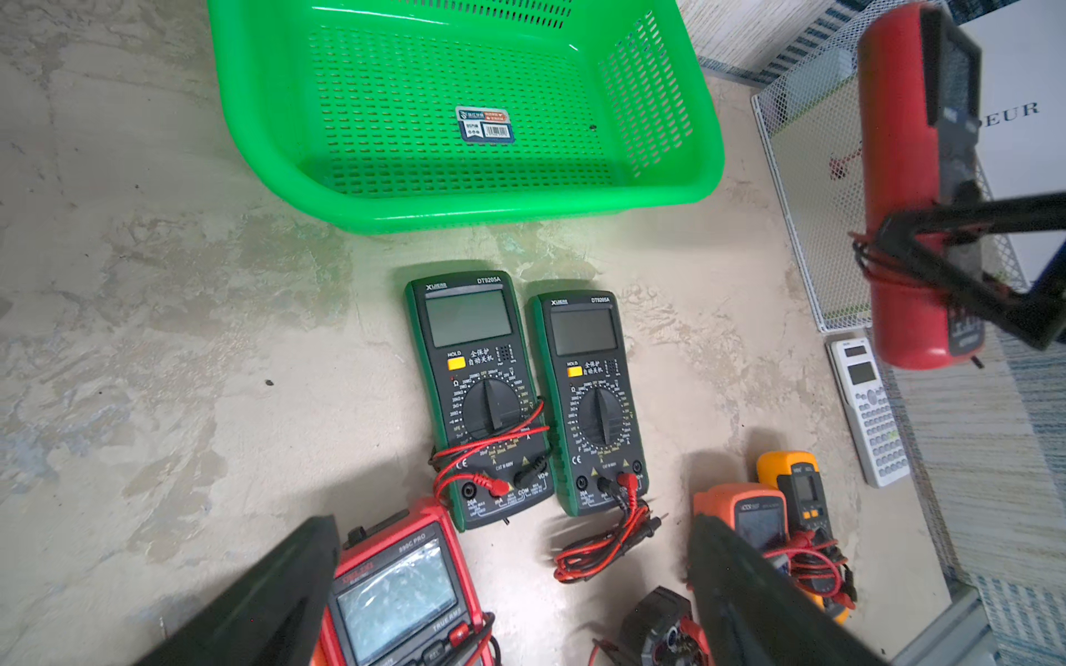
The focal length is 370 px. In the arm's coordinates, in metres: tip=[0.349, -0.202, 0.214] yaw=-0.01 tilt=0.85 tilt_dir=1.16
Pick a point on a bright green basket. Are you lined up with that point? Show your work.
Bright green basket: at (462, 213)
Going straight down, the gripper lands at: (410, 480)
Error right in the image ≈ 0.006 m
Error up in the image ≈ 0.147 m
Image right, in the arm's axes = (cos(yaw), sin(yaw)) = (cos(-0.01), sin(-0.01)) = (1.000, -0.010)
Image up, in the arm's axes = (-sin(yaw), cos(yaw)) = (0.010, 1.000)
Move = error right × image right + error up × image up = 0.006 × (1.000, -0.010) + 0.147 × (0.010, 1.000) = (0.007, 0.147) m
New position = tip + move = (0.349, -0.202) + (0.007, 0.147) = (0.356, -0.055) m
Length of the move = √(0.007² + 0.147²) = 0.147 m
Lined up (within 0.02 m)? 0.147 ≥ 0.02, so no
